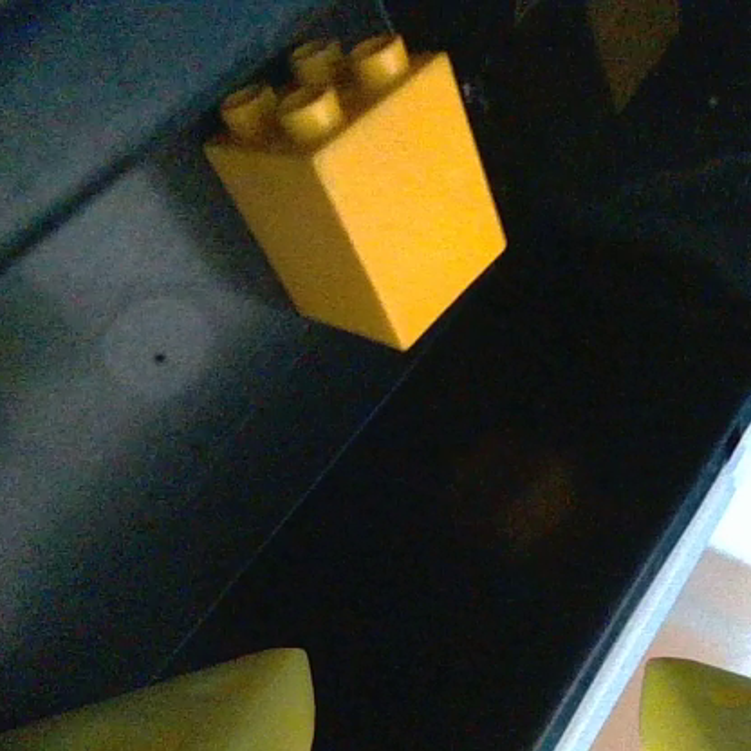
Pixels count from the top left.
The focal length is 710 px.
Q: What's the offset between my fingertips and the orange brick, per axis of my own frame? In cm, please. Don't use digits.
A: left: two centimetres / up: six centimetres / forward: five centimetres
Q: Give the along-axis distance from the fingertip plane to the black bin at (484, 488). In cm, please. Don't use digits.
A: six centimetres
